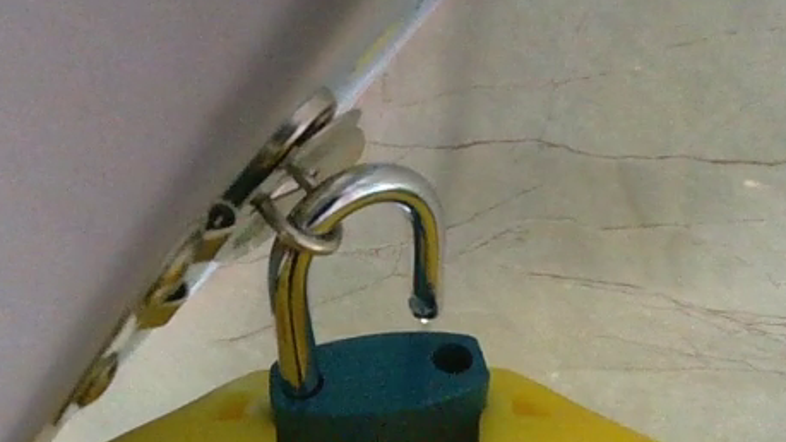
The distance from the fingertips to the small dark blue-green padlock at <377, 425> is 2.1 cm.
